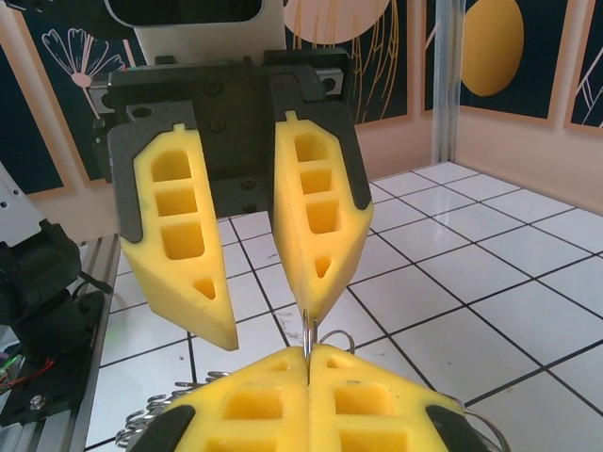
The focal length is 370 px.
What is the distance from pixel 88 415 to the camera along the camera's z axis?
1.146 feet

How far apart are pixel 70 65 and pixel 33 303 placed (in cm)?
41.3

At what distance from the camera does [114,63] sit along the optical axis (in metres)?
0.600

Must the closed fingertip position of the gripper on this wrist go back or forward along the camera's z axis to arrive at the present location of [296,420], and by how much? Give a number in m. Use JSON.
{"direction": "back", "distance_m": 0.033}

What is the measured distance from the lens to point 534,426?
286mm

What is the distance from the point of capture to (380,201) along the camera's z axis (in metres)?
0.687

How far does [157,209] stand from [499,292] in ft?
1.403

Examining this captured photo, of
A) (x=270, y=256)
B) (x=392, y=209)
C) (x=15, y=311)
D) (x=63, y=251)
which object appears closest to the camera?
(x=15, y=311)

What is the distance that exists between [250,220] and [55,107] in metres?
0.367

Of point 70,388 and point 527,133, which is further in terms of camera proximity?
point 527,133

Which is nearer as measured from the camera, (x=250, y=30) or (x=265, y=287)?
(x=250, y=30)

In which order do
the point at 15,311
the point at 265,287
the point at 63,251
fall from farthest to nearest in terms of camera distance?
the point at 265,287 → the point at 63,251 → the point at 15,311

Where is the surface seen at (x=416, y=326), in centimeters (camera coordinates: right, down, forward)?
(12.4, 10.3, 39.7)

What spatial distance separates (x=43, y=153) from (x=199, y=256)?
664 millimetres

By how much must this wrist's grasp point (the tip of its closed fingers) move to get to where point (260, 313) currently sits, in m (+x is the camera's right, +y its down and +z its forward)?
(-0.051, 0.066, 0.357)

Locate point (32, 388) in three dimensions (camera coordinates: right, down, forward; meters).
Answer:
(-0.274, 0.162, 0.376)

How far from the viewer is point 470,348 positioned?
360mm

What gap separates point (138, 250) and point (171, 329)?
38.1cm

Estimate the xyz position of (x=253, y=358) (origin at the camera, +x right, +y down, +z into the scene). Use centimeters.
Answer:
(-4.9, 13.4, 38.7)

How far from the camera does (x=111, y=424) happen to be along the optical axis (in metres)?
0.337

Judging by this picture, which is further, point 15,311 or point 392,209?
point 392,209

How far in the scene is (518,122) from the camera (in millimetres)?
684

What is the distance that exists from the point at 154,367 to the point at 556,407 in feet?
1.227

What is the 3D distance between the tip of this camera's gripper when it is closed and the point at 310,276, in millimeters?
24

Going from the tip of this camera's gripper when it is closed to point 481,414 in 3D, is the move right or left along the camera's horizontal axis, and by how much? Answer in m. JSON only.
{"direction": "right", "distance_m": 0.144}

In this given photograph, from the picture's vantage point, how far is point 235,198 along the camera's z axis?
0.164m

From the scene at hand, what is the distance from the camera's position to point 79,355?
0.410m
